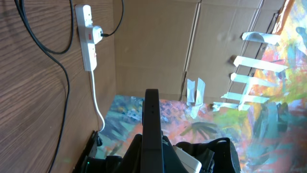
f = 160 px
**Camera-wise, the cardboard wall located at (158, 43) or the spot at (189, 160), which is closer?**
The spot at (189, 160).

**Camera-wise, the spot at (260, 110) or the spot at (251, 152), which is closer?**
The spot at (260, 110).

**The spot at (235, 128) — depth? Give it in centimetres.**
118.5 centimeters.

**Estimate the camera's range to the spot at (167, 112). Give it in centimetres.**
112.9 centimeters.

